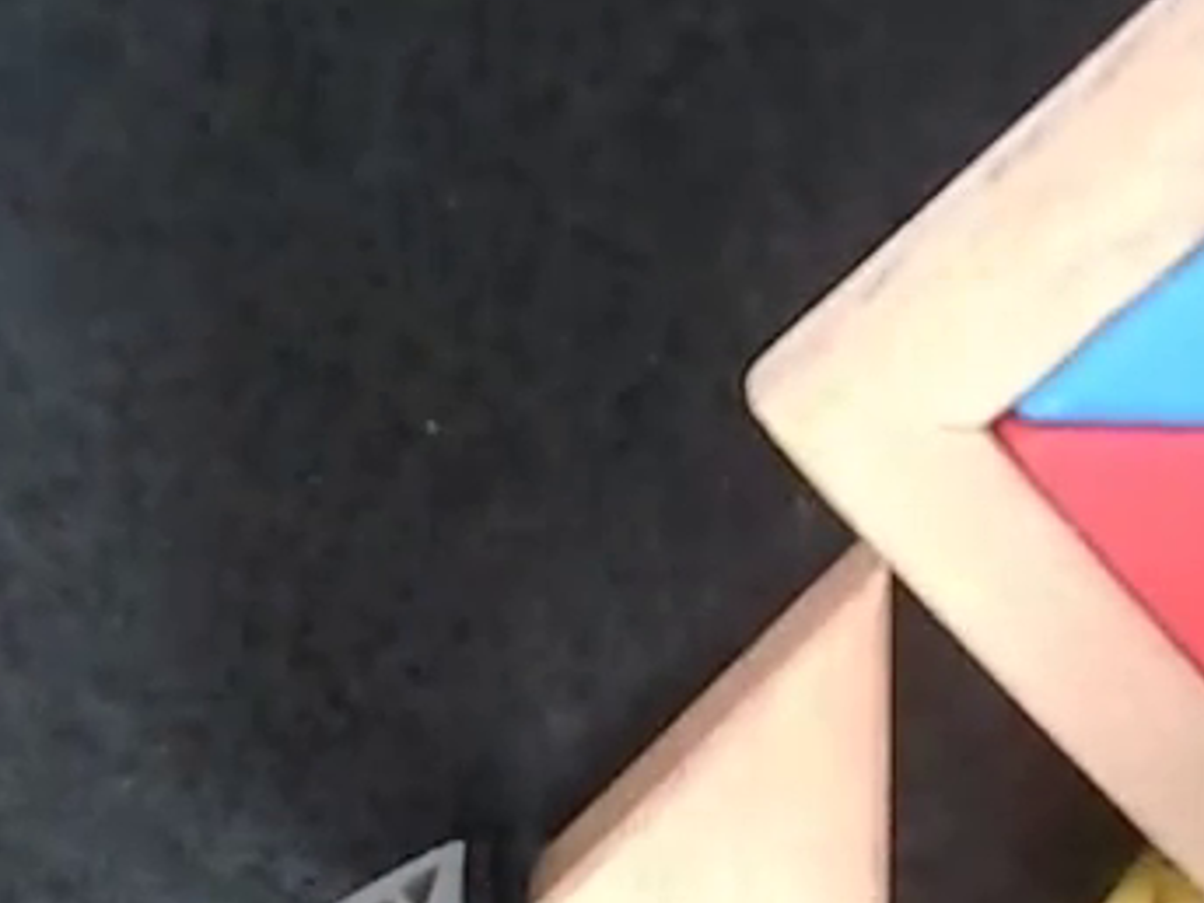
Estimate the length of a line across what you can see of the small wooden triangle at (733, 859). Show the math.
Physical size ≈ 2.4 cm
Endpoints: (540, 859), (887, 859)
Size in pixels = 887 − 540 = 347 px
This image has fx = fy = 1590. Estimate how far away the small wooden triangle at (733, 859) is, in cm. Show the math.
Distance = focal length × physical size / size in pixels = 1590 × 2.4 / 347 = 11.0 cm
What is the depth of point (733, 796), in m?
0.107
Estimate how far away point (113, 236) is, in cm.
9.5
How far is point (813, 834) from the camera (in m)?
0.108
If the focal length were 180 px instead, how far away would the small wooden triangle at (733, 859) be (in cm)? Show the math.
Distance = focal length × physical size / size in pixels = 180 × 2.4 / 347 = 1.2 cm
